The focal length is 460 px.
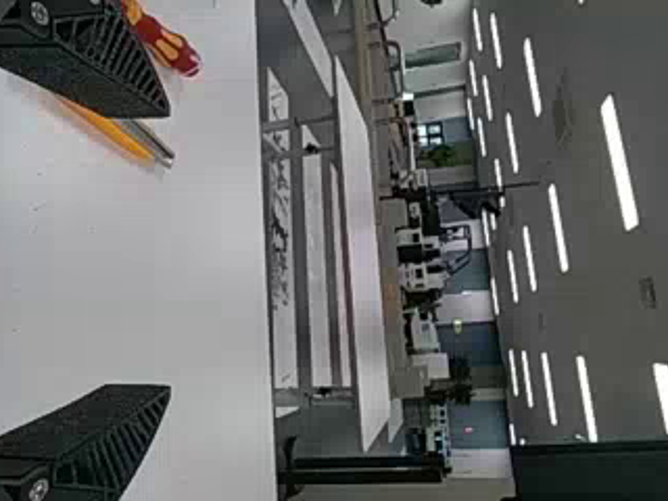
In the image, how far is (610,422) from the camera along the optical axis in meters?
5.100

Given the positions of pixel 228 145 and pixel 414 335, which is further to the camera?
pixel 414 335

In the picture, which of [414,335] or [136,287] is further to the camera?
[414,335]

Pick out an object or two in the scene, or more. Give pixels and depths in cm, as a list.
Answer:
- utility knife (126,136): 36.9 cm

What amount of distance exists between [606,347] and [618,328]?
52.9 cm

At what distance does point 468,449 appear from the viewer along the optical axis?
11.243m

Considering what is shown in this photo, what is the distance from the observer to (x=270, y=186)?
286.1 cm

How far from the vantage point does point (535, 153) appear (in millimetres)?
7422

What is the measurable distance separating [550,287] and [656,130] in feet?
14.583

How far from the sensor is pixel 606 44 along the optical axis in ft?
13.818

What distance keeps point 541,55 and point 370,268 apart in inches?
244.82

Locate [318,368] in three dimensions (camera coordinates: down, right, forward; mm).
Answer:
(887, -118, 3416)

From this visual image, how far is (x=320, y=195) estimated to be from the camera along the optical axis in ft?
13.381

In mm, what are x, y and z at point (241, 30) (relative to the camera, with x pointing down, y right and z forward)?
(-331, -140, 678)

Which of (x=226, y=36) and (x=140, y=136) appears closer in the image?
(x=140, y=136)

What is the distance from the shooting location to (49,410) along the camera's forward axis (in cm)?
29.1

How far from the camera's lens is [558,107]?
19.029 ft

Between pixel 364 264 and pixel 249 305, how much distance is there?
0.923 m
